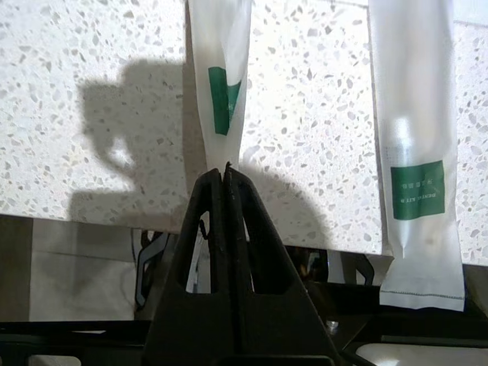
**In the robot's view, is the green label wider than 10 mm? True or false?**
true

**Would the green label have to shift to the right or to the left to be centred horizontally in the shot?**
left

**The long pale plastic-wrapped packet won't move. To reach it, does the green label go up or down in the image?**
up

